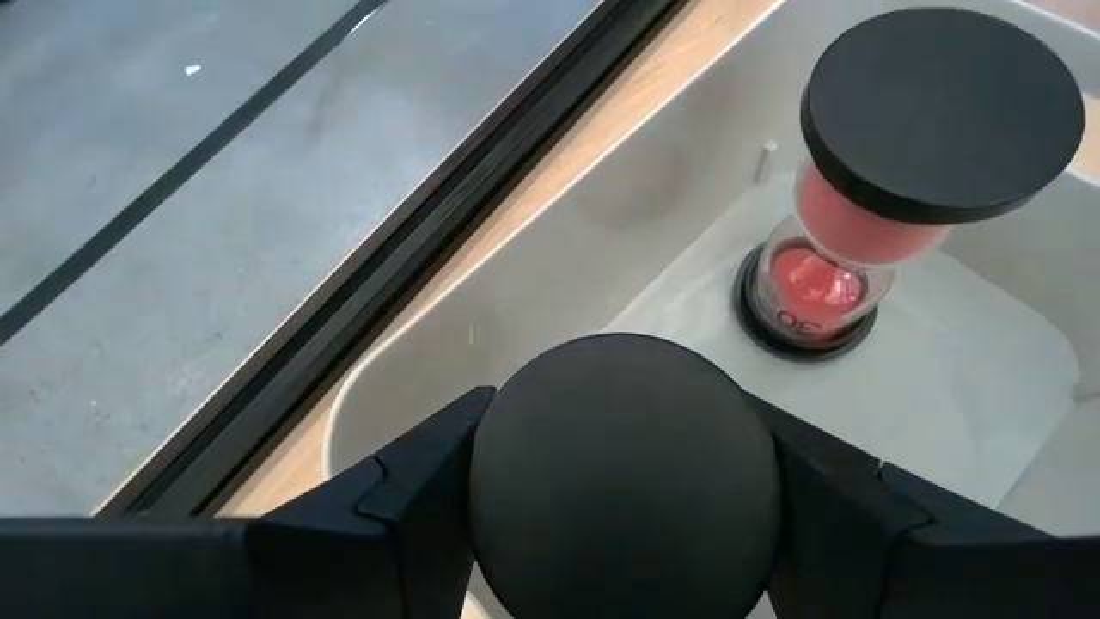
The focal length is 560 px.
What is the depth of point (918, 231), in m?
0.116
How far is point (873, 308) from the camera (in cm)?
18.9
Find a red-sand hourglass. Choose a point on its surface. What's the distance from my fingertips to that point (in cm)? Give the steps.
Where the fingertips would meet: at (606, 412), depth ≈ 11.0 cm
Red-sand hourglass: at (941, 117), depth ≈ 10.3 cm
Ahead = object depth - fingertip depth = 10.3 - 11.0 = -0.7 cm
Right of the fingertips ≈ 6.2 cm
Down from the fingertips ≈ -5.6 cm
Straight-line distance = √(ahead² + right² + down²) = √((-0.7)² + 6.2² + (-5.6)²) = 8.4 cm
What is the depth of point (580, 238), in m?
0.144
